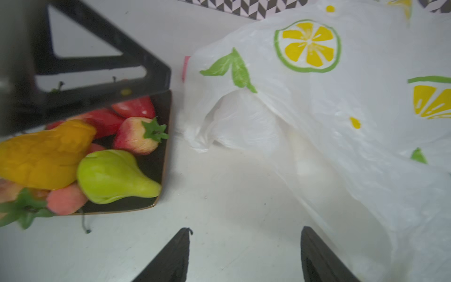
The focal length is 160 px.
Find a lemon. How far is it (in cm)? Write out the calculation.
Location: (306, 42)
Endpoints: (274, 45), (340, 46)
Size in pixels = √((340 − 274)² + (46 − 45)²) = 66 px
Real size ≈ 6.4 cm
Depth = focal length × real size ÷ size in pixels = 160 × 6.4 ÷ 66 = 15.5 cm
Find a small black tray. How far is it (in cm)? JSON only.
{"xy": [152, 162], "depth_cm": 25.1}
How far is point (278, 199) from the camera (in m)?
0.249
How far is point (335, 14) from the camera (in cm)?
17.2
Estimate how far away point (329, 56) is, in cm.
15.4
